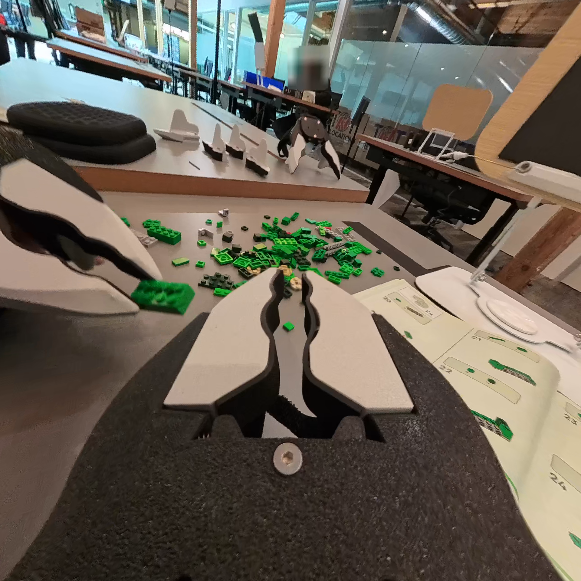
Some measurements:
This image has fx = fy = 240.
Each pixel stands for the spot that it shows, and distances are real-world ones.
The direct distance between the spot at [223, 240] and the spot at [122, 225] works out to 174mm.
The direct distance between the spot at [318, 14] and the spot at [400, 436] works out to 7231mm.
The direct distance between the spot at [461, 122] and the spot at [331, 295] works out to 1930mm.
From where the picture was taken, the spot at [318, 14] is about 4786mm away.
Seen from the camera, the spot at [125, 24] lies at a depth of 4117mm.
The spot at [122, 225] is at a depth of 143mm.
